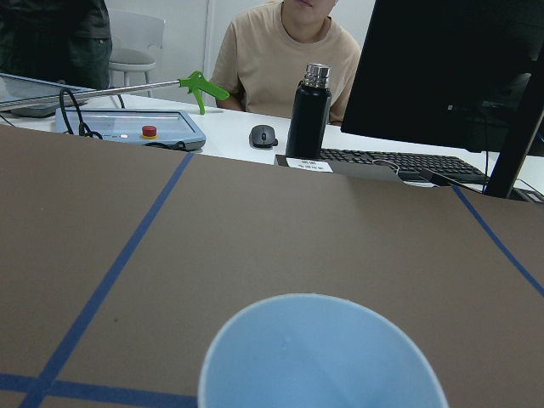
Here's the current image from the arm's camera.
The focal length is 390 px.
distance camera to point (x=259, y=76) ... 48.0 in.
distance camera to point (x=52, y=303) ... 11.0 in.
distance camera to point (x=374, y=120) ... 26.5 in.
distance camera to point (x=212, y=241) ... 15.0 in.
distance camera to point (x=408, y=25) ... 23.6 in.
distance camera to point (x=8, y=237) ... 13.4 in.
